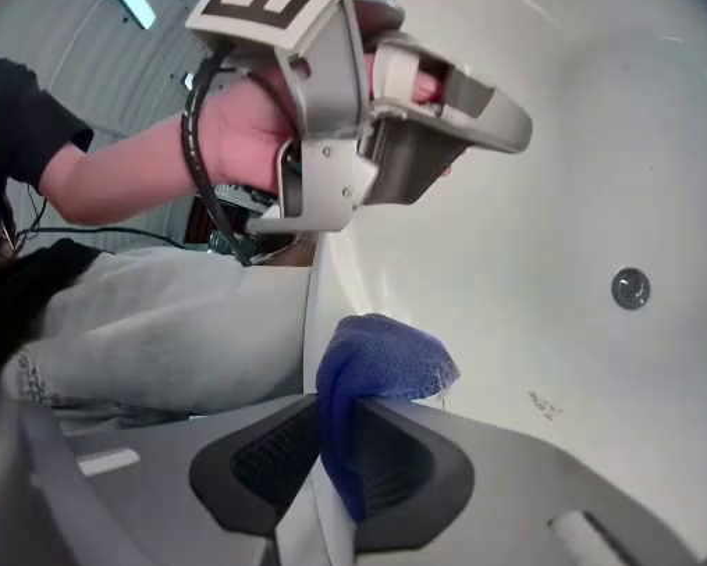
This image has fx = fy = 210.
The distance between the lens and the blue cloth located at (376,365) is 10.1 cm.
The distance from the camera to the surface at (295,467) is 7.6 cm.
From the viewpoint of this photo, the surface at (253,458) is 5.3 cm away.
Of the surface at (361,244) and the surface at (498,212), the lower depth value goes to the surface at (361,244).
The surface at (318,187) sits 10.1 cm from the camera.
